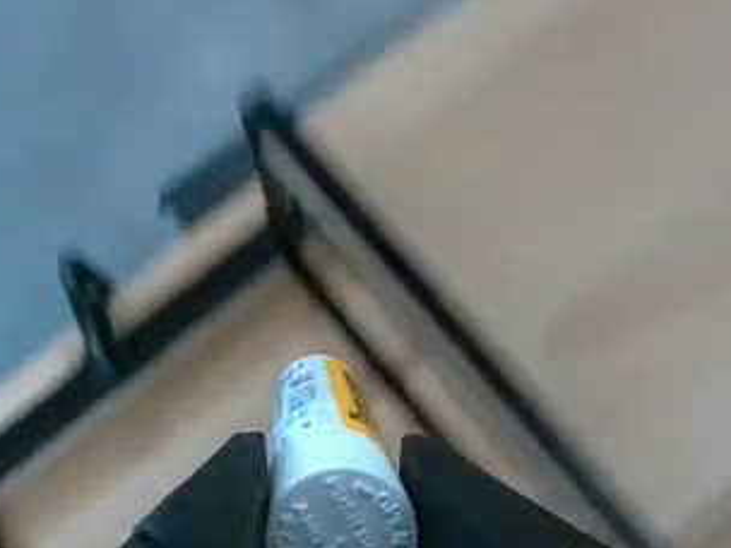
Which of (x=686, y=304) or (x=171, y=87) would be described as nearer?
(x=686, y=304)

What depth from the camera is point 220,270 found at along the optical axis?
1.402ft

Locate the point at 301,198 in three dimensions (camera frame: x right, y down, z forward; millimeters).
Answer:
(-25, -28, 297)

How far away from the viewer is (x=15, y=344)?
1.266 meters

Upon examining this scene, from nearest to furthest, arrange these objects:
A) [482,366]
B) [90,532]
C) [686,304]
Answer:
[482,366] → [686,304] → [90,532]

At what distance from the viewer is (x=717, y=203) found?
28.8 cm

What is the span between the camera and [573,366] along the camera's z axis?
27.2cm

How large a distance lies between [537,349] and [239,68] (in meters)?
1.227

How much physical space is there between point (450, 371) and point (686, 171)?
0.109 metres

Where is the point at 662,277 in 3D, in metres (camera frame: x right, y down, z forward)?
(0.100, 0.002, 0.280)

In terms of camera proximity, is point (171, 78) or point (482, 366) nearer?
point (482, 366)

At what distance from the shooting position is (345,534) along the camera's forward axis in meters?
0.088

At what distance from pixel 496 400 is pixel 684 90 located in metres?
0.138

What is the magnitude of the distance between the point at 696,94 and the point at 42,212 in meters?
1.242

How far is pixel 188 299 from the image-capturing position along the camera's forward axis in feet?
1.377

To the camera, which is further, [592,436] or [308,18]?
[308,18]

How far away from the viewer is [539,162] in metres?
0.292

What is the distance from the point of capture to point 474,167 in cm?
29.1

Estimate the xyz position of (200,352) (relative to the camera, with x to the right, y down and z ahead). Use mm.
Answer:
(-91, 43, 421)

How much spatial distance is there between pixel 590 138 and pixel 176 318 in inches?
9.04

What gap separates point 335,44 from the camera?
141.1 centimetres

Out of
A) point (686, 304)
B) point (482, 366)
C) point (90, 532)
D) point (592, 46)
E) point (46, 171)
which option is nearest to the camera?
point (482, 366)

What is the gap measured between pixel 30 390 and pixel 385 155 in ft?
0.775
